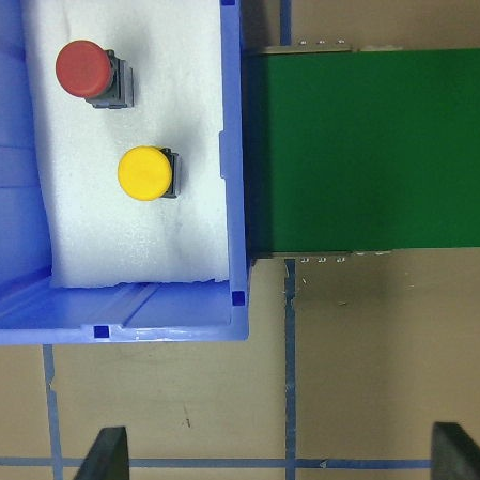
Suppose someone nudged the yellow button located at (145, 174) closer to the gripper. In the camera's view, would it shift right or left?
Answer: Right.
A vertical line starts at the photo's centre and slides sideways. To reach a side edge without ever crossing the red button located at (81, 70), which way should it slide, right or left?
Answer: Right.
